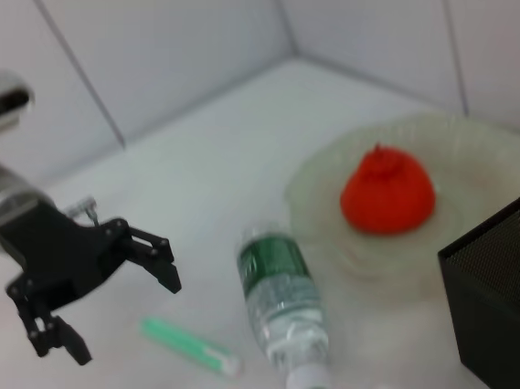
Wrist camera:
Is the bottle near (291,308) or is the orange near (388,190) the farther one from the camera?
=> The orange, by depth.
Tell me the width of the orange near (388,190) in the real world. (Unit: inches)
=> It measures about 3.1 inches.
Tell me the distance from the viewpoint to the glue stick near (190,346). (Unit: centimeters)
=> About 47.4 centimeters from the camera.
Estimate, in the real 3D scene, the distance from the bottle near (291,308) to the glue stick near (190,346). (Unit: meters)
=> About 0.112 meters.
